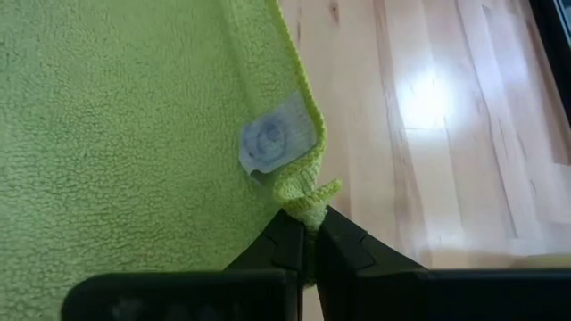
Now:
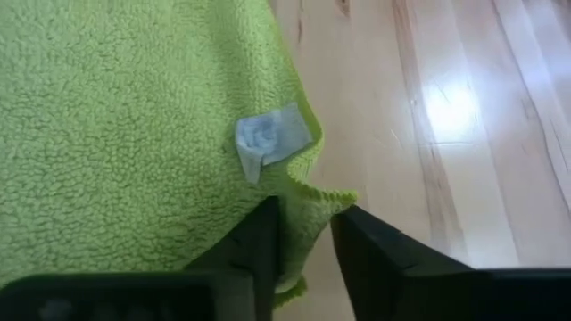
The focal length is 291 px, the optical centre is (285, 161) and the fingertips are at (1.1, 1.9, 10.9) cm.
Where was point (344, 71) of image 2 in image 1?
[334, 69]
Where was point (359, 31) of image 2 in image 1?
[346, 34]
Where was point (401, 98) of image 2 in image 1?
[377, 92]
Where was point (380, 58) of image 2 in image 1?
[362, 58]
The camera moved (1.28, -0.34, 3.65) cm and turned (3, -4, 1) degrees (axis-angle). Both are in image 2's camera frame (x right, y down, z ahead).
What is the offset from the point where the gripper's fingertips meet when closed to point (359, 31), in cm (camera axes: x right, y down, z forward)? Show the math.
Match in image 1: (346, 34)
Lens distortion: small
With the camera's turn undone = (346, 34) rotated by (-3, 4, -1) degrees = (364, 49)
Disparity in y = 49 − 31 = 18 px
Pixels from centre = 49 − 161 = -112 px
Depth = (focal length × move down − pixels from centre × move ahead) ÷ disparity = (291 × (-0.34) − (-112) × 3.65) ÷ 18 = (-98.94 − (-408.8)) ÷ 18 = 309.86 ÷ 18 = 17.2 cm
Right of the camera = (x − centre x) × depth ÷ focal length = (359 − 285) × 17.2 ÷ 291 = 4.4 cm
Down from the camera = (y − centre y) × depth ÷ focal length = (31 − 161) × 17.2 ÷ 291 = -7.7 cm
Offset = (right, down, depth) − fingertips = (4.4, -7.7, 17.2) − (1.1, 1.9, 10.9) = (3.3, -9.6, 6.3) cm
Between the fingers? no
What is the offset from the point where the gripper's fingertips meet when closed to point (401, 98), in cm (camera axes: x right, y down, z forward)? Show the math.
Match in image 1: (377, 92)
Lens distortion: small
With the camera's turn undone = (377, 92) rotated by (-3, 4, -1) degrees = (398, 105)
Disparity in y = 105 − 98 = 7 px, too small to triangulate
Depth by eye ≈ 17.5 cm
Right of the camera = (x − centre x) × depth ÷ focal length = (401 − 285) × 17.5 ÷ 291 = 7.0 cm
Down from the camera = (y − centre y) × depth ÷ focal length = (98 − 161) × 17.5 ÷ 291 = -3.8 cm
Offset = (right, down, depth) − fingertips = (7.0, -3.8, 17.5) − (1.1, 1.9, 10.9) = (5.9, -5.7, 6.6) cm
Between the fingers? no
